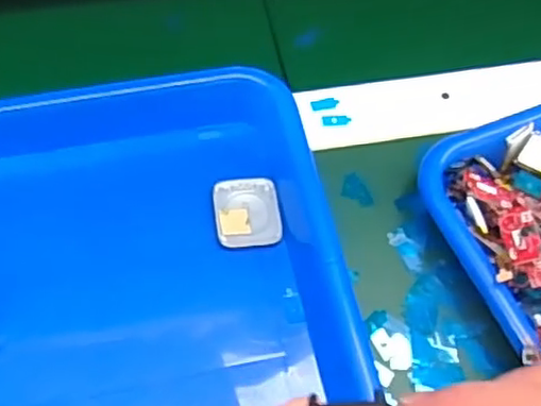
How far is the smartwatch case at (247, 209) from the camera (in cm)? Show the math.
Opposite edges: (248, 178), (248, 248)
True span ≈ 3.6 cm
Span in pixels = 248 − 178 = 70 px
Focal length ≈ 670 px
Depth = focal length × true span / span in pixels = 670 × 3.6 / 70 = 34.5 cm
